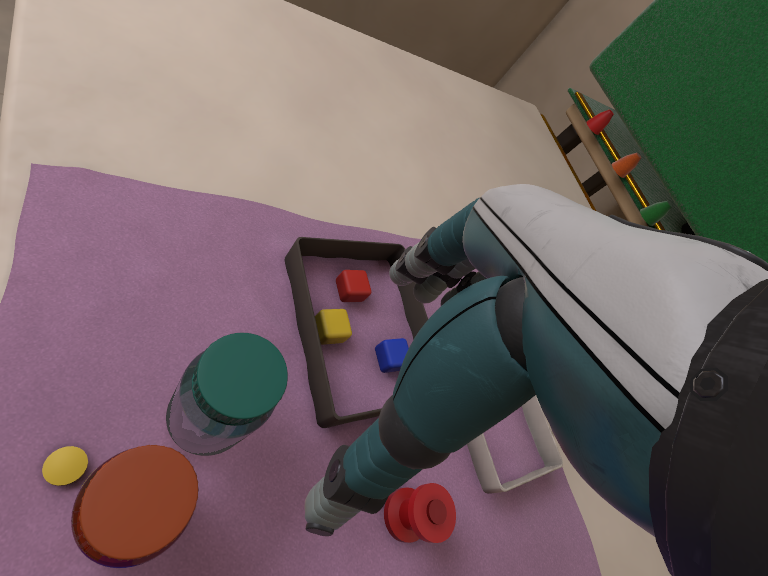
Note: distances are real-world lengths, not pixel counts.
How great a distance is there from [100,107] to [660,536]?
0.572 metres

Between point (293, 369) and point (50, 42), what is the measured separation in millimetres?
451

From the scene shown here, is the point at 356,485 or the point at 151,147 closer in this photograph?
the point at 356,485

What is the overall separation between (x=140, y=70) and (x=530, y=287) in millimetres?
591

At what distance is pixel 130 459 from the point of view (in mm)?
228

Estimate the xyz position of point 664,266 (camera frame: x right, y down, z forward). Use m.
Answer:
(0.043, -0.003, 0.062)

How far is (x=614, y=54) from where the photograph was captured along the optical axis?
1010mm

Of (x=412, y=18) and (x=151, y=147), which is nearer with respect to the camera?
(x=151, y=147)

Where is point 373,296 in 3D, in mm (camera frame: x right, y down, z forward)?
(-13, 11, 516)

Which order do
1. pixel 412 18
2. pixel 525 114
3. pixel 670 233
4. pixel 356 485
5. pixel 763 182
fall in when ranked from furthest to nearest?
pixel 412 18
pixel 525 114
pixel 763 182
pixel 356 485
pixel 670 233

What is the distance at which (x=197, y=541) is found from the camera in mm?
316

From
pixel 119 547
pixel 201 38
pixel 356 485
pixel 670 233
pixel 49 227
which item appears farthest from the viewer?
pixel 201 38

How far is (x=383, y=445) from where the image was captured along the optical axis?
4.46 inches

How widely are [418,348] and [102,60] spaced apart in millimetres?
577

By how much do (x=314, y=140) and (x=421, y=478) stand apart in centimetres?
47.5

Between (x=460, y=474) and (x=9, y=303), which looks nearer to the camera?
(x=9, y=303)

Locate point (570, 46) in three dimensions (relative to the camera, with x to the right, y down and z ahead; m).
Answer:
(0.832, -1.077, 1.820)

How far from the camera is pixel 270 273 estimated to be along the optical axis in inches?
18.06

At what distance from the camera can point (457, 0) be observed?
1691mm

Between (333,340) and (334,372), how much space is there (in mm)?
34

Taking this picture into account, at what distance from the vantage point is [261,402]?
0.884 ft

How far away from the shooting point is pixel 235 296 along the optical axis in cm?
42.4

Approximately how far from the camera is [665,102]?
0.919 meters
